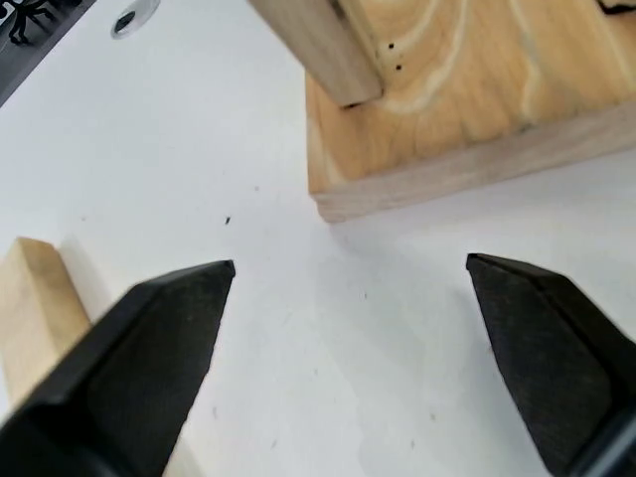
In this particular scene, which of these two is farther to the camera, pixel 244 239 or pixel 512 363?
pixel 244 239

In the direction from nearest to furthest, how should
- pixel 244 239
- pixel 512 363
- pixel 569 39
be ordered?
1. pixel 512 363
2. pixel 569 39
3. pixel 244 239

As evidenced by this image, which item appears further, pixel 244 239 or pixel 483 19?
pixel 244 239

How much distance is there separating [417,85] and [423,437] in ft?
0.413

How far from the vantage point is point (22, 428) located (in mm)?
41

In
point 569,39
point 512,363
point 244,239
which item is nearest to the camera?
point 512,363

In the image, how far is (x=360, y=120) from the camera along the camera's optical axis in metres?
0.120

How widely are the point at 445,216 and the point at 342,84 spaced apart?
65 millimetres

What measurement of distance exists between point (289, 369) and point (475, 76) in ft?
0.432

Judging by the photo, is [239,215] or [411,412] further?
[239,215]

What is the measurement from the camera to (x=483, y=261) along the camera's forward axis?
87mm

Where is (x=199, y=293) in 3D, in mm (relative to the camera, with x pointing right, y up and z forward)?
(-35, -11, 79)

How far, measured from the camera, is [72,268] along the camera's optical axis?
190mm

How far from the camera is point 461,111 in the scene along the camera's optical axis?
0.106m

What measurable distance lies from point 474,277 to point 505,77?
0.072 metres

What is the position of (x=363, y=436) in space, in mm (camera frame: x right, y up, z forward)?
(10, -64, 105)

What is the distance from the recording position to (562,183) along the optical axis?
112 millimetres

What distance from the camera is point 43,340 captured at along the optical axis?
139 millimetres

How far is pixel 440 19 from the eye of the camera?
12.2cm

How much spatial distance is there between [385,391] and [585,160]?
0.113 m

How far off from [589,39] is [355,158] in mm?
87

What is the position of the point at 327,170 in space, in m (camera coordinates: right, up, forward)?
(-0.002, 0.033, 0.119)

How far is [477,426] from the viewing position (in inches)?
3.75
